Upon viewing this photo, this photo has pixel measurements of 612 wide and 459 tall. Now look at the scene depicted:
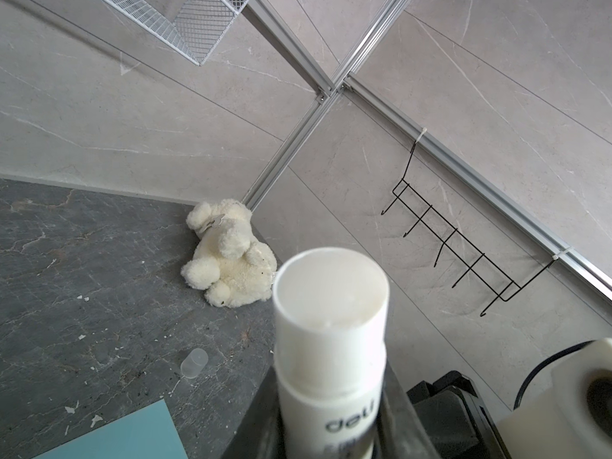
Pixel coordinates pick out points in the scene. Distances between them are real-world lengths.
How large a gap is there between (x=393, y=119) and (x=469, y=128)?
17.8 centimetres

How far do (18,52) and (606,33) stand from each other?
39.12 inches

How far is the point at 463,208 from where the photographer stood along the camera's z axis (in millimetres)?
640

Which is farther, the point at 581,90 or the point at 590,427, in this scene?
the point at 581,90

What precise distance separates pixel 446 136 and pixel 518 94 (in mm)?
167

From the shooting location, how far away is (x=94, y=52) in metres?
0.433

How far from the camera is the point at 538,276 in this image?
567 millimetres

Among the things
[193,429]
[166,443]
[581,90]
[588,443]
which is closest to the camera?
[588,443]

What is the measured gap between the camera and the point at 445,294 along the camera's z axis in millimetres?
658

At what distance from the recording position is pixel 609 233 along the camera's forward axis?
1.683ft

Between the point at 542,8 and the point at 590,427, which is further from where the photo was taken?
the point at 542,8

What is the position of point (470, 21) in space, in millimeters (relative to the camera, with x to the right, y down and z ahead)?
(399, -470, 641)

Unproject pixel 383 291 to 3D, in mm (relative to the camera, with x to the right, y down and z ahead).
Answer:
(15, 11, 54)

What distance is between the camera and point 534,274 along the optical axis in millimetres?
571

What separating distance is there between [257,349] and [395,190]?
0.468 m

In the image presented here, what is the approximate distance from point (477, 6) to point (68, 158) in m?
0.903

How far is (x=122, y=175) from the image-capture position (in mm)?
592

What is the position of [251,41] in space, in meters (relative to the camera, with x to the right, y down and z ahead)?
(-0.105, -0.349, 0.567)

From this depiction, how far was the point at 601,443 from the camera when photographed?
96mm

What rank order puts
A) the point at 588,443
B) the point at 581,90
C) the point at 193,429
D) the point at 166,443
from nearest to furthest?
1. the point at 588,443
2. the point at 166,443
3. the point at 193,429
4. the point at 581,90

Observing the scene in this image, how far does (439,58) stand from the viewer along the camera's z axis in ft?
2.213

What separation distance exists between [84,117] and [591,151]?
0.928 meters

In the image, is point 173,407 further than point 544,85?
No
